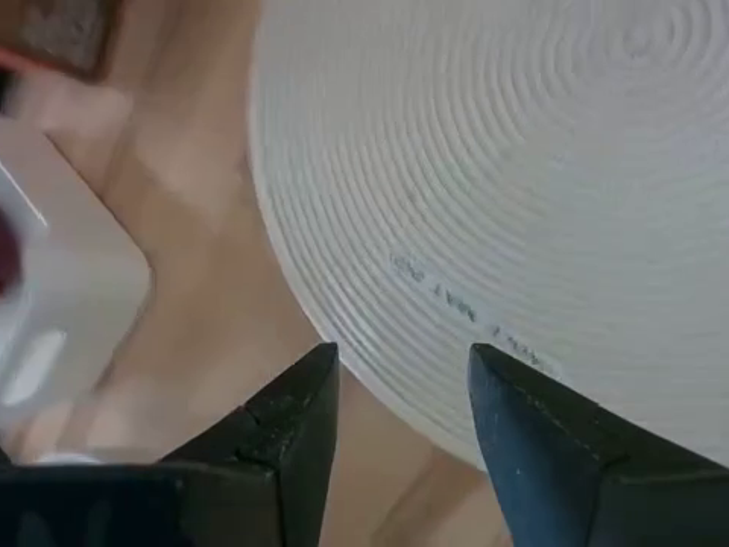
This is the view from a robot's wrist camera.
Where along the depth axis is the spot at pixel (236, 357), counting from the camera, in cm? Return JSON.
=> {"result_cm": 29}
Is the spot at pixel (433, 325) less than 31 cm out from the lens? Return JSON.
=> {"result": true}
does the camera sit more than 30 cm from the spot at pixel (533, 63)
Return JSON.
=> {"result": false}
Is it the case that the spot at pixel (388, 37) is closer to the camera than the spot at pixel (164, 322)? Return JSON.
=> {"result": true}
